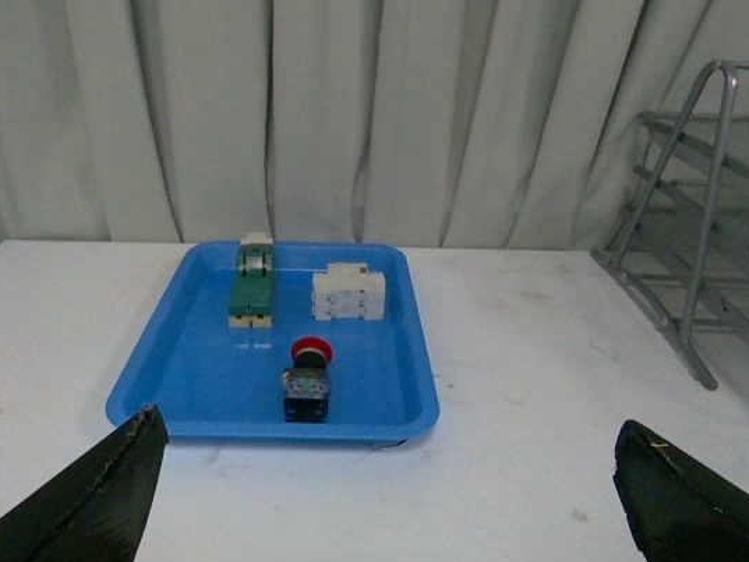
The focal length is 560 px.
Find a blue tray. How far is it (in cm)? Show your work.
Position in the image: (211, 374)
Edges: (141, 336), (424, 346)
Size in the image = sqrt((424 - 141)**2 + (346 - 336)**2) = 283 px
Actual size ~ 26.0 cm
Distance = focal length * actual size / size in the image = 560 * 26.0 / 283 = 51.4 cm
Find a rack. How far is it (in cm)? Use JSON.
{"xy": [703, 279], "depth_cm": 53.9}
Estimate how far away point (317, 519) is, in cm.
38.5
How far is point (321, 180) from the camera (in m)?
0.681
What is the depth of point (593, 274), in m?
0.713
